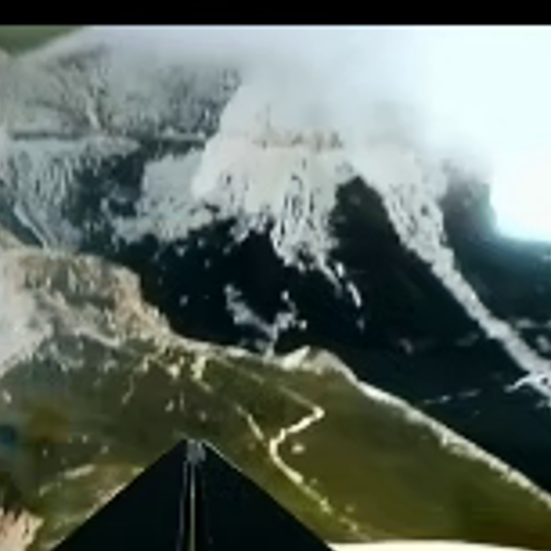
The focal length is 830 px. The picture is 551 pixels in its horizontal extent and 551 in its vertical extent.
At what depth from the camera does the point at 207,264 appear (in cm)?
45.0

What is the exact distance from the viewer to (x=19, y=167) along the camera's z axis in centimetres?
50.1

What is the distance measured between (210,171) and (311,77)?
7.2 cm

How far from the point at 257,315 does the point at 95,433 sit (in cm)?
10.4

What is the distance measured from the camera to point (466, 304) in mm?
409

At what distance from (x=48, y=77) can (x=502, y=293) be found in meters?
0.299

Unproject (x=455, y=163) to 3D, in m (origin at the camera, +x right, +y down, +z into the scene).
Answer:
(0.088, -0.054, 0.427)

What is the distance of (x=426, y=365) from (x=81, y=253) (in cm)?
20.2

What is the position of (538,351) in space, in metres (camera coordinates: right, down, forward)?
(0.121, 0.036, 0.396)

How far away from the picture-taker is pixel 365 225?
0.433 metres

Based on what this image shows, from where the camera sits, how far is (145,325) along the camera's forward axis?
0.439 metres

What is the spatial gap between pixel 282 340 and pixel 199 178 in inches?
4.20

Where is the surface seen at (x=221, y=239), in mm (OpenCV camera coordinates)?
(-29, -19, 452)

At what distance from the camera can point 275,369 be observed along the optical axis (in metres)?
0.419

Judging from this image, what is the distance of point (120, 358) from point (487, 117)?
0.218 meters

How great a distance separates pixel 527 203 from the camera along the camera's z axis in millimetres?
413

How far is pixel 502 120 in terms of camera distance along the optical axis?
42.5 centimetres

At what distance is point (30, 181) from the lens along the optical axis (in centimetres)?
49.6
